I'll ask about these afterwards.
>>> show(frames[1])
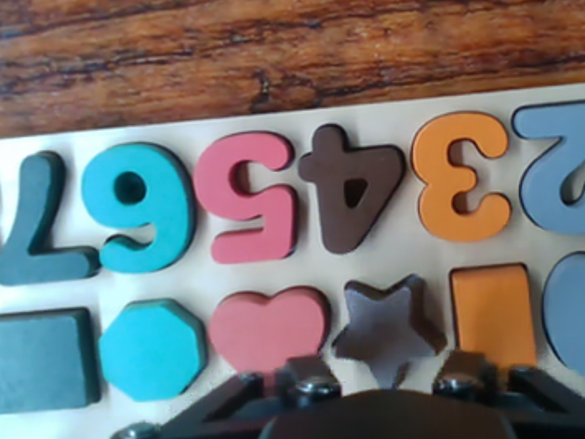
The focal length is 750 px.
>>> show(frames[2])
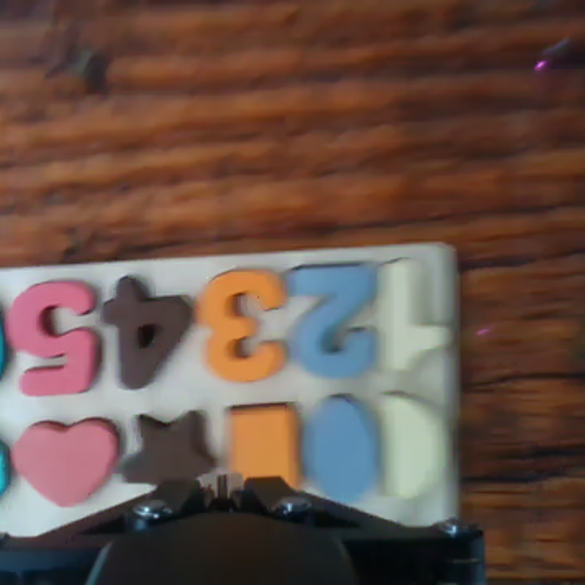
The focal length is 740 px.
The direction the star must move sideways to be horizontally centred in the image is right.
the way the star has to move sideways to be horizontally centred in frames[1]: left.
